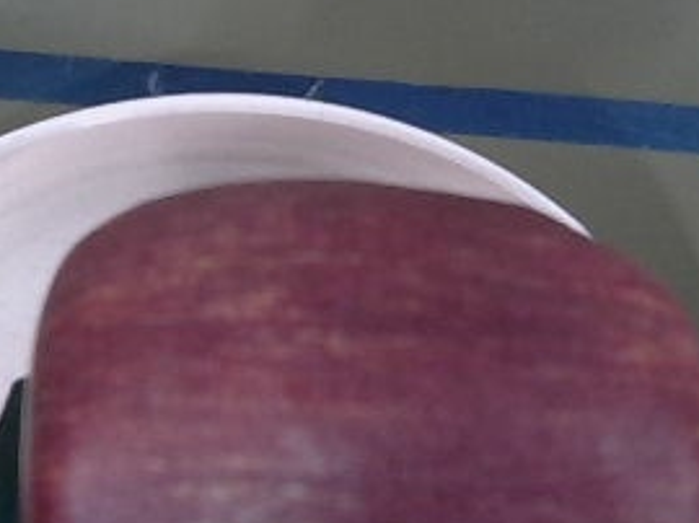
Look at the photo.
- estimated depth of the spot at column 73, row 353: 121mm
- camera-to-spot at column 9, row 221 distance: 226mm
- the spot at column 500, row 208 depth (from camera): 137mm
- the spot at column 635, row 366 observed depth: 121mm
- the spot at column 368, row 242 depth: 126mm
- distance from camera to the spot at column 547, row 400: 115mm
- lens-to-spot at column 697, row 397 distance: 123mm
